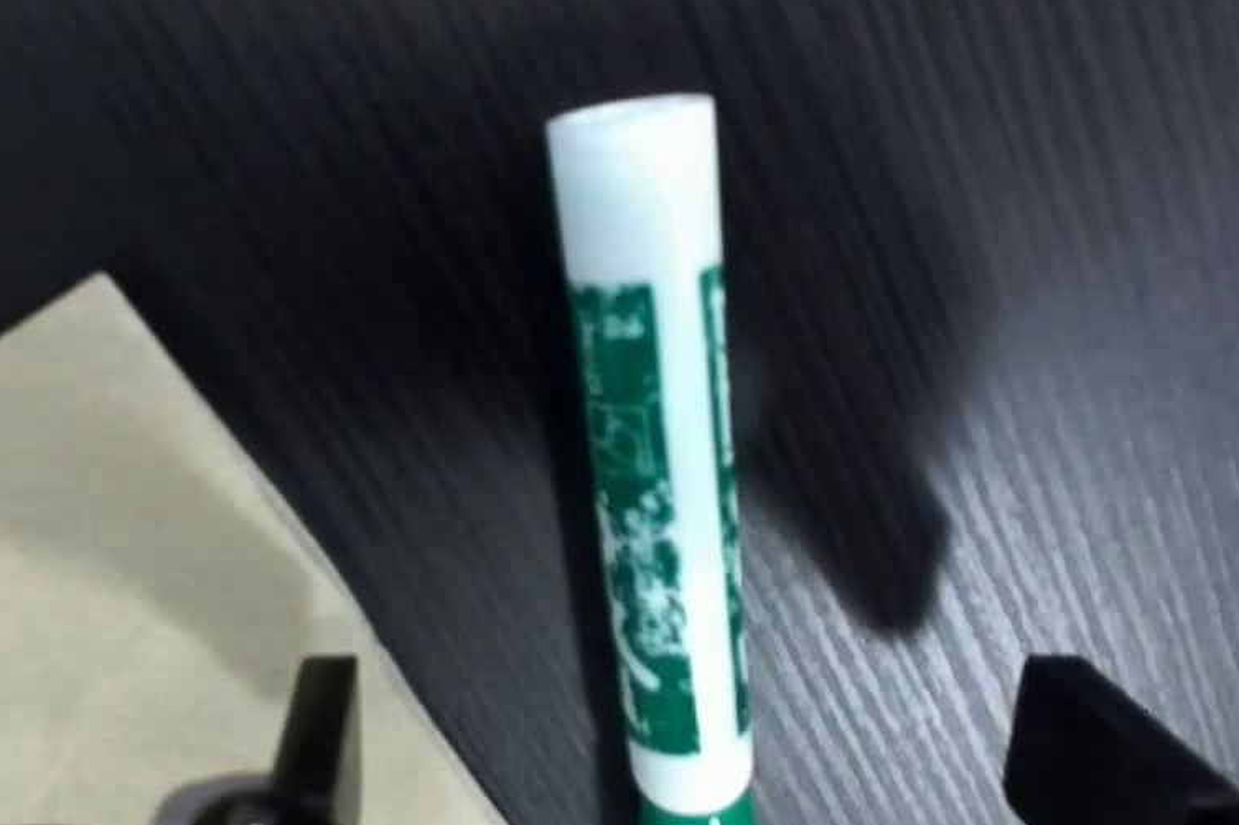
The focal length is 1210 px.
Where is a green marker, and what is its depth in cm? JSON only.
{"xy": [661, 517], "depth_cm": 14.8}
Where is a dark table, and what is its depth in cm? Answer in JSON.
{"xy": [1137, 364], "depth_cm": 16.2}
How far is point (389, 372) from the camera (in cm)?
15.4
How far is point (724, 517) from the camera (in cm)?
15.0
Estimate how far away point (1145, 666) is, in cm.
18.1
